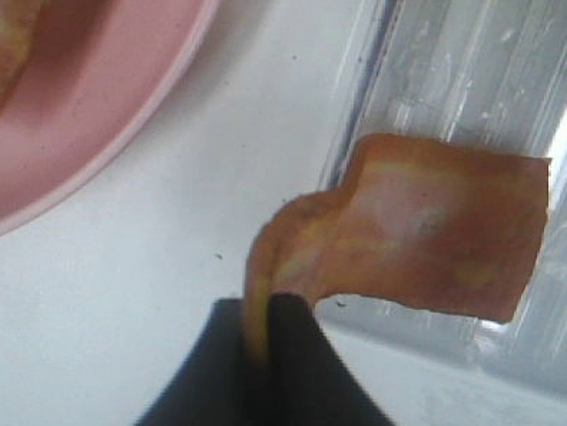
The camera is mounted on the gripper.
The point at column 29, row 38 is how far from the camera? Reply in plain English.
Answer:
The point at column 29, row 38 sits about 14.8 cm away.
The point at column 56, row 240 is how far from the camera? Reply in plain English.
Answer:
Roughly 19.1 cm.
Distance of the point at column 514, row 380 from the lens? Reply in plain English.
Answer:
The point at column 514, row 380 sits about 19.4 cm away.
